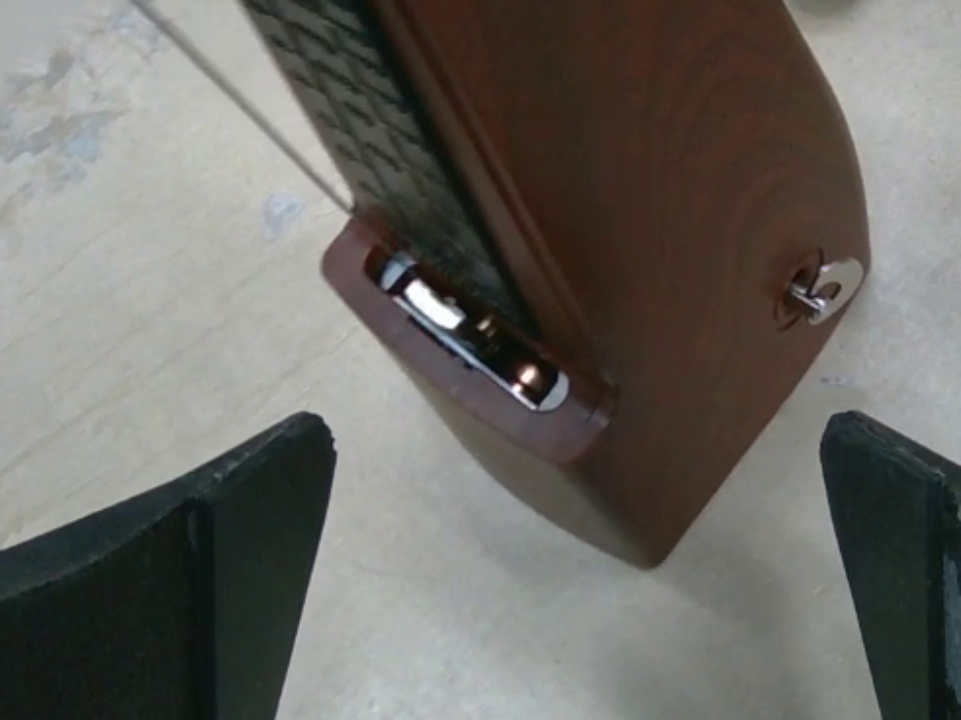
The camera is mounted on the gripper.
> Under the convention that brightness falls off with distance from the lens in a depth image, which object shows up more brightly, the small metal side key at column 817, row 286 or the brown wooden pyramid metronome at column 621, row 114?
The brown wooden pyramid metronome
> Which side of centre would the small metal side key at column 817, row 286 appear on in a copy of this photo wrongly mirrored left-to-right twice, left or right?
Right
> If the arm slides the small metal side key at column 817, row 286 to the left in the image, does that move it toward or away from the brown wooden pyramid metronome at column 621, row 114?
Toward
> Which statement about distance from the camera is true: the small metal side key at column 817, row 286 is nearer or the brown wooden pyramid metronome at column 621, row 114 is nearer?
The brown wooden pyramid metronome is nearer
